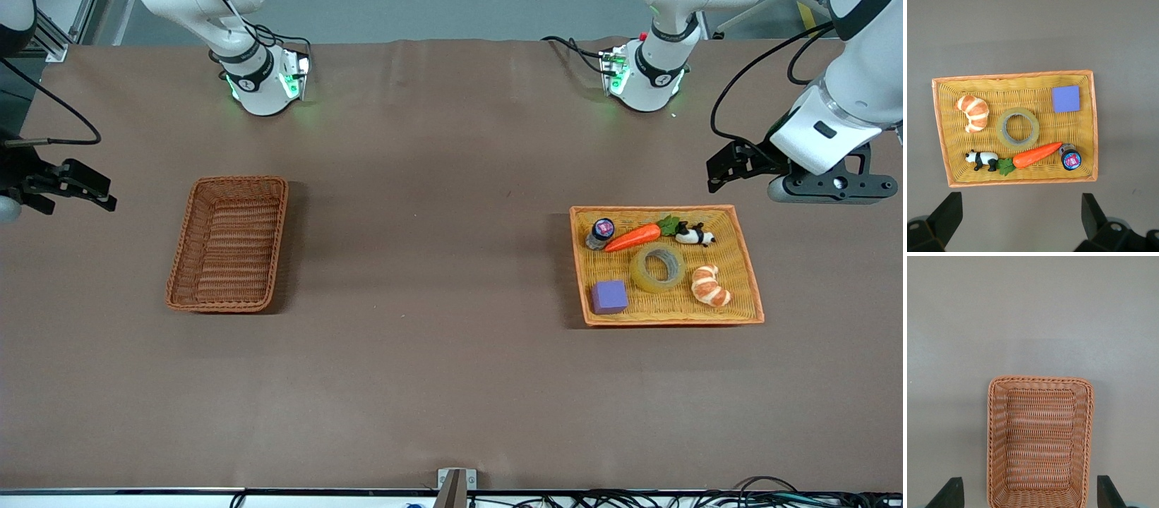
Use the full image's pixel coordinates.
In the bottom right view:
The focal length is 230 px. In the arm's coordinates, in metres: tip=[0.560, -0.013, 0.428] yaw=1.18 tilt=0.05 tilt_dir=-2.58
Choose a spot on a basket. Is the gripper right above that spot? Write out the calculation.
Basket: pixel (992, 449)
Going straight down, the gripper lands at: (1046, 406)
Offset right in the picture ≈ -0.130 m
Offset up in the picture ≈ -0.097 m
Picture right, in the arm's axes = (cos(yaw), sin(yaw)) = (cos(1.18), sin(1.18)) = (0.381, 0.925)
Picture up, in the arm's axes = (-sin(yaw), cos(yaw)) = (-0.925, 0.381)
Move = offset right × picture right + offset up × picture up = -0.130 × (0.381, 0.925) + (-0.097) × (-0.925, 0.381) = (0.040, -0.157) m
New position = tip + move = (0.560, -0.013) + (0.040, -0.157) = (0.600, -0.170) m
Length of the move = √(0.040² + (-0.157)²) = 0.162 m
Lined up (within 0.02 m)? 0.162 ≥ 0.02, so no
